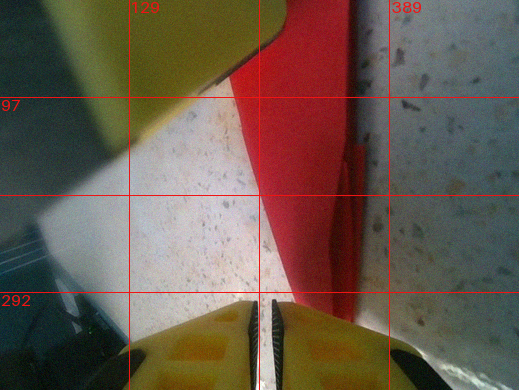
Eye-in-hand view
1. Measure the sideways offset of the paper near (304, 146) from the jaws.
right by 0.4 inches
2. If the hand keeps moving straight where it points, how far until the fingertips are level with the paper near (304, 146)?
around 0.4 inches
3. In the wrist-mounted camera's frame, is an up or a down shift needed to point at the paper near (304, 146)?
up
